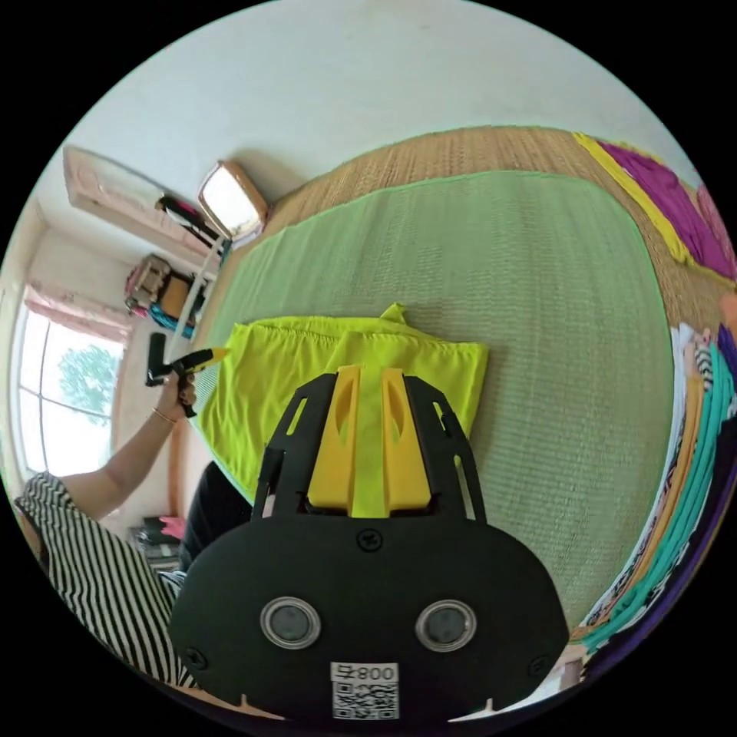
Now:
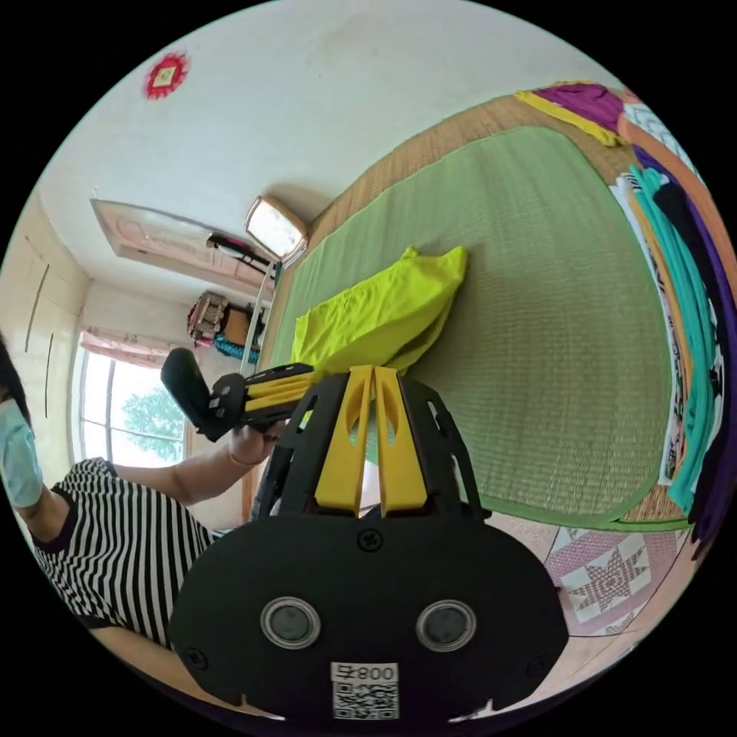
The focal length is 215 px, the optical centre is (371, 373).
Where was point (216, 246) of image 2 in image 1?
[164, 209]
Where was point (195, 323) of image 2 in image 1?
[132, 289]
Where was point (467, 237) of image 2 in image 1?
[486, 323]
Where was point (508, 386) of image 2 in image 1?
hidden
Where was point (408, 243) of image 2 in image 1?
[392, 287]
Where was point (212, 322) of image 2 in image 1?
[149, 290]
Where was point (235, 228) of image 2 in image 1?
[188, 191]
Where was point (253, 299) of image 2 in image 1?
[197, 269]
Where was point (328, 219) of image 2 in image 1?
[294, 204]
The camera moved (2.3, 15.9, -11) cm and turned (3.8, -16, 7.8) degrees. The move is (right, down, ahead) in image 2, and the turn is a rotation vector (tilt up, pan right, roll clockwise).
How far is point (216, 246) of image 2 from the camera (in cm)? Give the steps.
In image 1: (164, 209)
Lens distortion: too large to triangulate
Depth ≈ 110.2 cm
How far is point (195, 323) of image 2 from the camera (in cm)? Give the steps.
In image 1: (132, 289)
Lens distortion: too large to triangulate
Depth ≈ 187.3 cm
